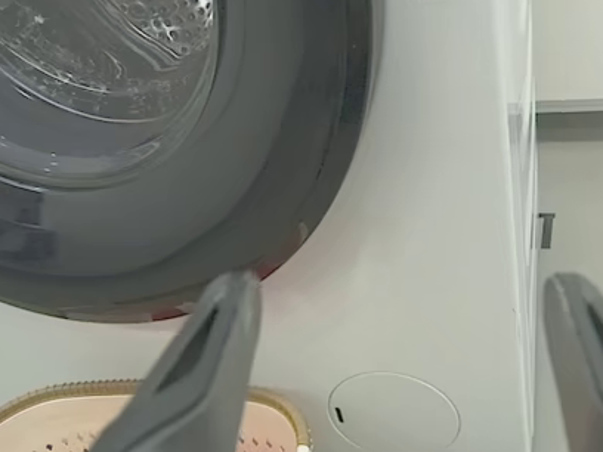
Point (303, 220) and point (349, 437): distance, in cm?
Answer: About 24.9 cm.
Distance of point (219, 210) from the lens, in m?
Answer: 0.451 m, roughly.
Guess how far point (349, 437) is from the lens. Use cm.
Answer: 59.8 cm, roughly.
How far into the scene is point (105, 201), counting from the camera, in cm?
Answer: 50.0 cm.
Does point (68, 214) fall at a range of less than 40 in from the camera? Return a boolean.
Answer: True
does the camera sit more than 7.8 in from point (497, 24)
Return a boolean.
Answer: True
